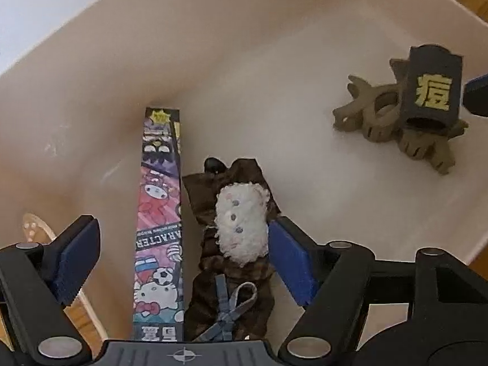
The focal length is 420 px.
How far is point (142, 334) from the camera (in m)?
0.185
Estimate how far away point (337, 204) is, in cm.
23.8
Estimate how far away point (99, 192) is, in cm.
28.6
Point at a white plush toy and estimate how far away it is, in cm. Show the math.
Pixel: (241, 207)
Opposite edges: (240, 265), (243, 183)
Size in pixels = √((243 - 240)² + (265 - 183)²) = 82 px
True size ≈ 4.5 cm
Depth = focal length · true size / size in pixels = 420 · 4.5 / 82 = 23.0 cm
